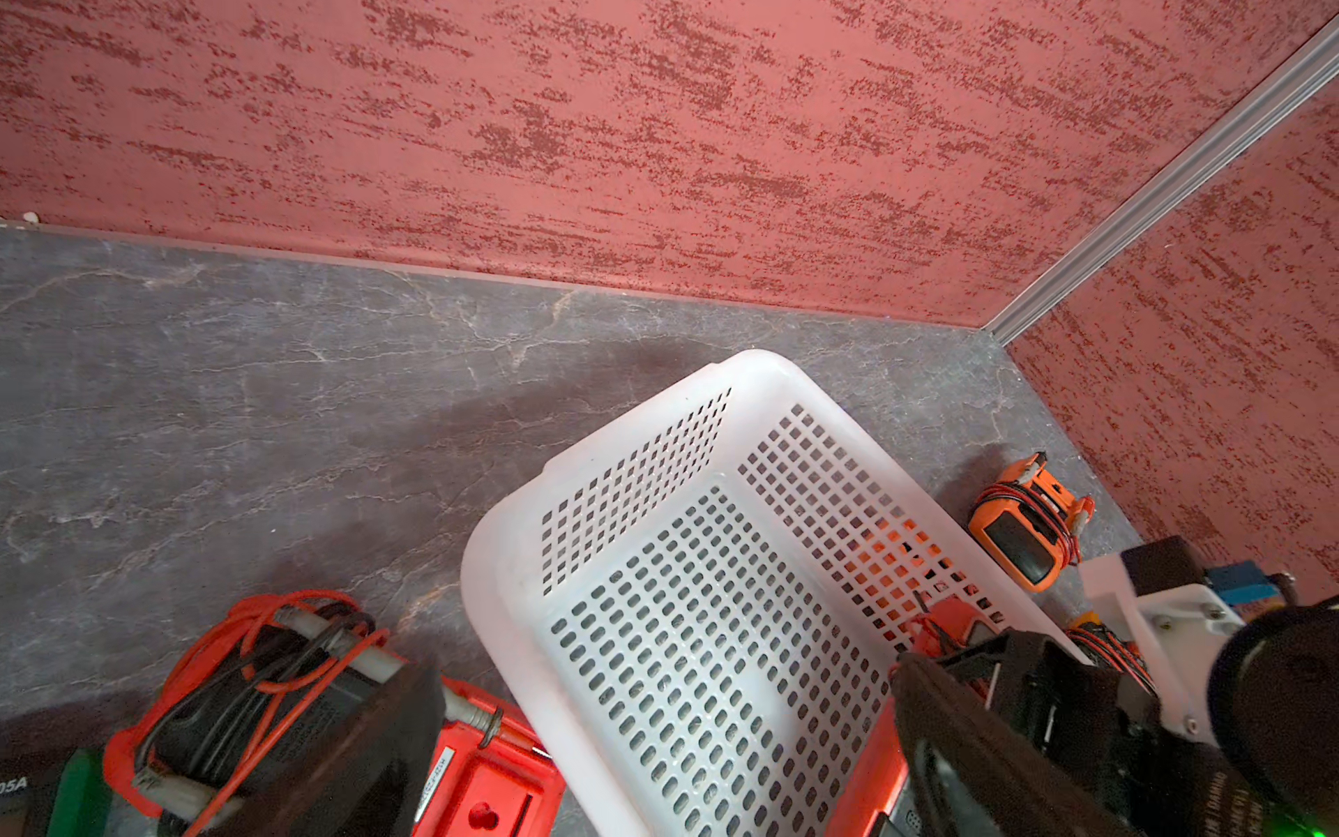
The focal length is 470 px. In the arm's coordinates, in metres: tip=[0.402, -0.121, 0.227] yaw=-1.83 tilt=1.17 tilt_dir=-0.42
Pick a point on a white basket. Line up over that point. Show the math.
White basket: at (690, 579)
Going straight down, the gripper lands at: (564, 742)
Gap right in the image ≈ 0.097 m
Gap up in the image ≈ 0.104 m
Image right, in the arm's axes = (cos(yaw), sin(yaw)) = (cos(-1.83), sin(-1.83)) = (-0.256, -0.967)
Image up, in the arm's axes = (-sin(yaw), cos(yaw)) = (0.967, -0.256)
Move = gap right × image right + gap up × image up = 0.097 × (-0.256, -0.967) + 0.104 × (0.967, -0.256) = (0.076, -0.120) m
Goal = tip + move = (0.402, -0.121) + (0.076, -0.120) = (0.478, -0.241) m
Distance to move = √(0.076² + (-0.120)²) = 0.142 m
Already lined up (within 0.02 m)? 0.142 ≥ 0.02, so no
